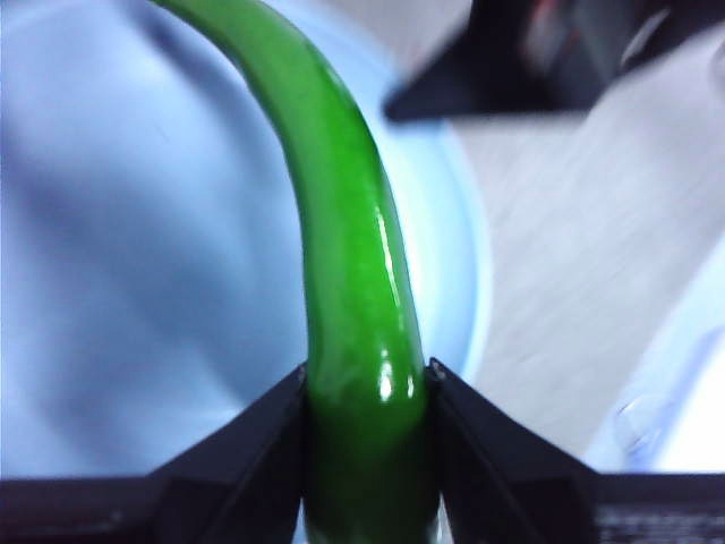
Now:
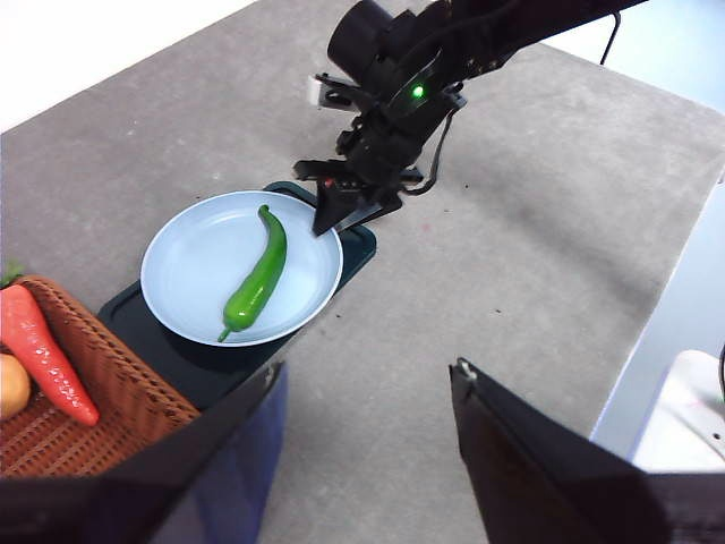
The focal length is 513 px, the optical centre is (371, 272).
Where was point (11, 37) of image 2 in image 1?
out of view
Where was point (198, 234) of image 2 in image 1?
out of view
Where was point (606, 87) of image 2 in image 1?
out of view
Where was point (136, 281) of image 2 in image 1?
out of view
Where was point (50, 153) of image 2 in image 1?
out of view
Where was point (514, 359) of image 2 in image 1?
[520, 303]
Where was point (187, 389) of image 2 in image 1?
out of view
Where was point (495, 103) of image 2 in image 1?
out of view
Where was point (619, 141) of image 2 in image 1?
out of view
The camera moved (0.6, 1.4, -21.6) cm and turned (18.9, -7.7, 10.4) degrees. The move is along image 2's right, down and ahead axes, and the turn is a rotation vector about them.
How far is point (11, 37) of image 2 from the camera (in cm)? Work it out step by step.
Same point in image 1: out of view, so can't triangulate
Depth by eye ≈ 63.3 cm
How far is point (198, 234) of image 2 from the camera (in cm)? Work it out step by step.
Same point in image 1: out of view, so can't triangulate
Depth by eye ≈ 58.0 cm
